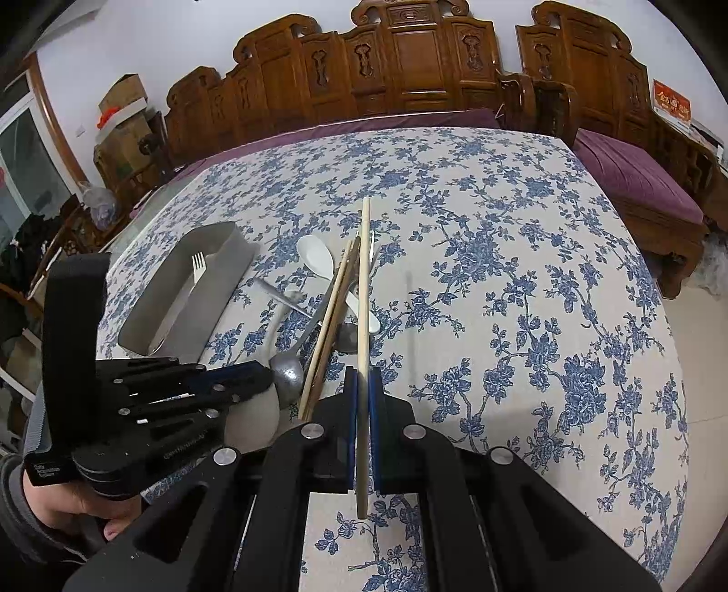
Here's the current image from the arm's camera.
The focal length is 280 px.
the pale chopstick @ <363, 292> z-depth - 5.8 inches.
point <385, 366> z-depth - 8.8 inches.
point <284, 267> z-depth - 13.0 inches.
point <414, 522> z-depth - 5.7 inches.
point <442, 281> z-depth - 10.4 inches.
